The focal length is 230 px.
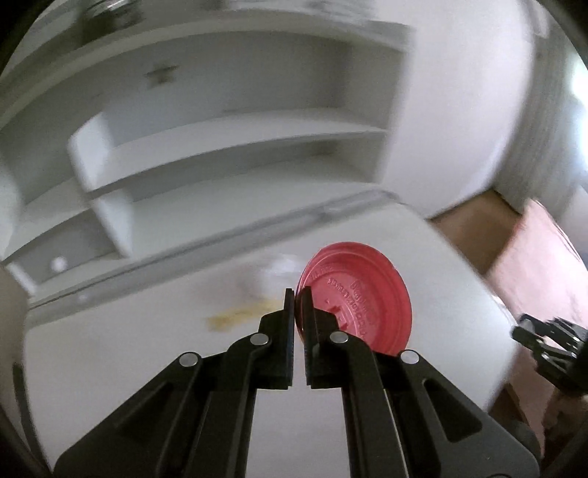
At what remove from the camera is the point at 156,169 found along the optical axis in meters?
0.22

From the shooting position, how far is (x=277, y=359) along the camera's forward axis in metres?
0.07

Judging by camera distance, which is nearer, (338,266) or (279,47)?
(338,266)

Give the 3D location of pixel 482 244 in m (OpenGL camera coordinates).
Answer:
(1.470, -0.045, -1.325)

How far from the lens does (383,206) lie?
399mm

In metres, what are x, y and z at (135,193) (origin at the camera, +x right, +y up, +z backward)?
(-0.305, 0.085, -0.347)

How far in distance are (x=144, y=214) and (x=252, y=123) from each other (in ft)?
0.80

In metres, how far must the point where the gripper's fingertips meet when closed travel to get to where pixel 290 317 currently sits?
0.04

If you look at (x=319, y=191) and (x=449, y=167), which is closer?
(x=319, y=191)

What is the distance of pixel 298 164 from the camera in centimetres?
47.5

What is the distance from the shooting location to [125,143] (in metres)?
0.27

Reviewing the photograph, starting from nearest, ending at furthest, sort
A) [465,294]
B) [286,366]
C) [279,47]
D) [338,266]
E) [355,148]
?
[286,366], [338,266], [465,294], [279,47], [355,148]

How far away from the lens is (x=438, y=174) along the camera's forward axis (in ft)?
3.32

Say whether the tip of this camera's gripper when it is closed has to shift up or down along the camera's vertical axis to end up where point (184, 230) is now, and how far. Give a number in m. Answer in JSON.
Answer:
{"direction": "up", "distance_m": 0.047}

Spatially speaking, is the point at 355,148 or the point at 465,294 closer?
the point at 465,294

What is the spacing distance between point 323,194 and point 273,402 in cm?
33.8

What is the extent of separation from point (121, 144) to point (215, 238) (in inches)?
9.29

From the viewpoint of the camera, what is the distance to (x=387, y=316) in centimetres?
13.0

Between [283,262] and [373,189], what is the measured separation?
257 millimetres

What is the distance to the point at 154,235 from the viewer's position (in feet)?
0.99

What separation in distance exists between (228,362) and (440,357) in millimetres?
266

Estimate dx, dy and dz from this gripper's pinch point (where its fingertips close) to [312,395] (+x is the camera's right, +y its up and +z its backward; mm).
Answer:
(17, -118, -50)

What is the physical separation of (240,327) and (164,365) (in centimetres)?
9.8

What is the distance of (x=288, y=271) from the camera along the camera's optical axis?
28.4 centimetres

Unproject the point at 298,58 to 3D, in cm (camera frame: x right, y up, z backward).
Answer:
(0.6, 34.0, -32.8)

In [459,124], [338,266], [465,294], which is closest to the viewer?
[338,266]

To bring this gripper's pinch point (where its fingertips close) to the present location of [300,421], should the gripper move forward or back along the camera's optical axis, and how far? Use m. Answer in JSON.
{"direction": "forward", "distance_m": 0.031}
